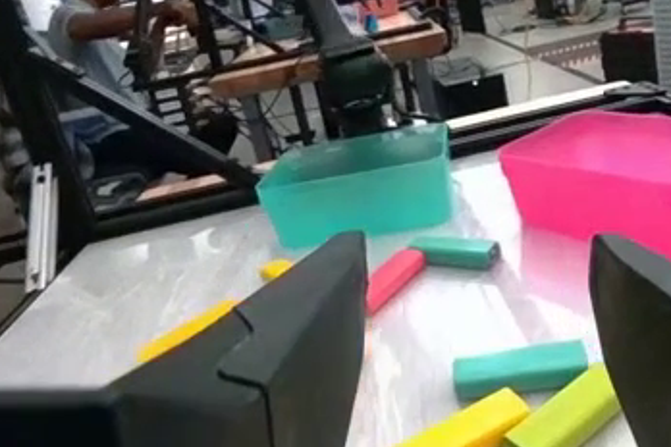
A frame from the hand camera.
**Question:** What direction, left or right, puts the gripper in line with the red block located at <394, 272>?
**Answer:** left

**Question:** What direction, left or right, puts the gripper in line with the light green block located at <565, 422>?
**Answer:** right

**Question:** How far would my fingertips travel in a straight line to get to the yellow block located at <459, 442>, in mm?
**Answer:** 230 millimetres

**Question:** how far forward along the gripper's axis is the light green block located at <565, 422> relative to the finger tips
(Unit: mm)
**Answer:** 141 millimetres

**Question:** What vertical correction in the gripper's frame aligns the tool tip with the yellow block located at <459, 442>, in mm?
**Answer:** 182 millimetres down

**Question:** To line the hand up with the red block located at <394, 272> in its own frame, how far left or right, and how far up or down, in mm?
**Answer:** 30 millimetres to the left / 199 millimetres down

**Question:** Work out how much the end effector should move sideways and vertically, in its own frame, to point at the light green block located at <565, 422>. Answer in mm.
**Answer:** 61 millimetres to the right / 171 millimetres down

